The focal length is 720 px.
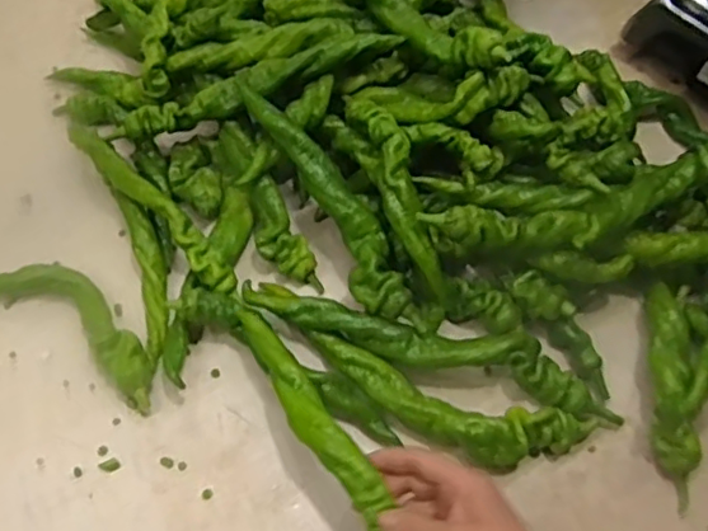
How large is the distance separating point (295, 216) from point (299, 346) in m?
0.14

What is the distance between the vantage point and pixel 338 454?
533 millimetres

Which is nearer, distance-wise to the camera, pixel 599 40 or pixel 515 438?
pixel 515 438

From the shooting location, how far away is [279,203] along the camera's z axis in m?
0.67

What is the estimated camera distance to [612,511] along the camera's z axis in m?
0.63

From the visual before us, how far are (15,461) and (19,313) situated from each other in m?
0.14

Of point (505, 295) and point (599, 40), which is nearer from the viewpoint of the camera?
point (505, 295)

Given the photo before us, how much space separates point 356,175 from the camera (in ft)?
2.30

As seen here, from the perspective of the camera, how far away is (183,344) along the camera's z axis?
0.62 meters

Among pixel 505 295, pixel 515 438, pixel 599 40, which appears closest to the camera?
pixel 515 438

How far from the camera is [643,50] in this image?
0.87 meters

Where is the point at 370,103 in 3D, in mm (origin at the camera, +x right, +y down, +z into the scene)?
(14, -157, 687)

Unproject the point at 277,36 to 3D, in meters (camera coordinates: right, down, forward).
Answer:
(-0.077, -0.229, 0.698)

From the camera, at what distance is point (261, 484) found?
0.60 m

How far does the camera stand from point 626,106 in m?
0.79

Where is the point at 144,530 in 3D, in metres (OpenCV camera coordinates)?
(-0.169, 0.210, 0.578)

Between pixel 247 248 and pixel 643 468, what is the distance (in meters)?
0.41

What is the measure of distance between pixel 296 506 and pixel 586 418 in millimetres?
258

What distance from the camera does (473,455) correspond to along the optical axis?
612mm

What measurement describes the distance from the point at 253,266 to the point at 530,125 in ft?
0.97

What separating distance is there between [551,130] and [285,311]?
0.970 feet

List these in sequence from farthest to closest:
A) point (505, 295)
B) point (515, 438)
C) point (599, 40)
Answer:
point (599, 40)
point (505, 295)
point (515, 438)
